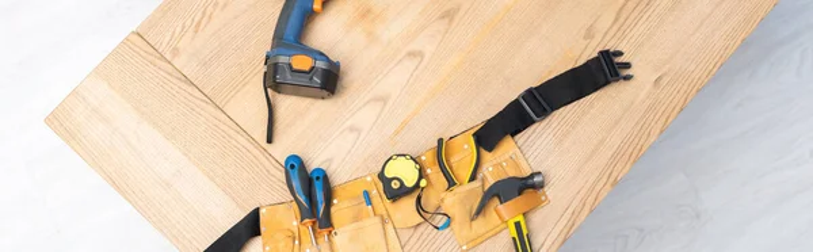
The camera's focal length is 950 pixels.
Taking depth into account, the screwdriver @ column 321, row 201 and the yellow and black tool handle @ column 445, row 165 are 0.21 metres apart.
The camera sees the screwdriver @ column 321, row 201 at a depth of 1.52 metres.
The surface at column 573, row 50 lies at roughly 1.62 metres from the camera.
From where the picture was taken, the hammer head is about 1.53 metres away.
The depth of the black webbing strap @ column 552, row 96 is 1.58 metres.
